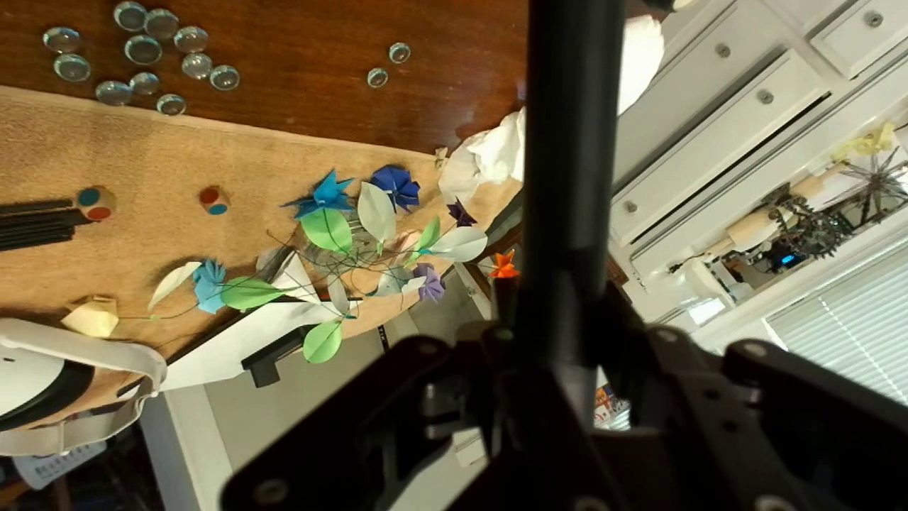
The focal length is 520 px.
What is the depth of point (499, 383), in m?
0.099
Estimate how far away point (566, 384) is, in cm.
14.4
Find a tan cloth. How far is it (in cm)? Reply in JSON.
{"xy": [76, 144], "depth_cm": 36.5}
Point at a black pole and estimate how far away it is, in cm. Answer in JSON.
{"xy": [575, 25], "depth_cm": 11.9}
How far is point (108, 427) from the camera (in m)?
0.597
